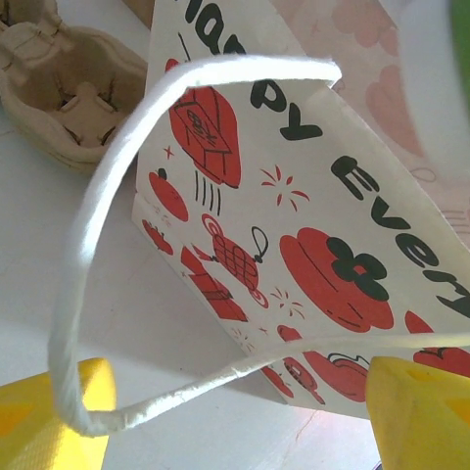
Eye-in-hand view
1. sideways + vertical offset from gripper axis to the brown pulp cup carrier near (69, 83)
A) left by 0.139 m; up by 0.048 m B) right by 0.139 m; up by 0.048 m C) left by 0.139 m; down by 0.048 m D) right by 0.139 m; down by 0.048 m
A) left by 0.139 m; up by 0.048 m
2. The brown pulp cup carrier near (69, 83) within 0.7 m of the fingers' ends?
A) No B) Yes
B) Yes
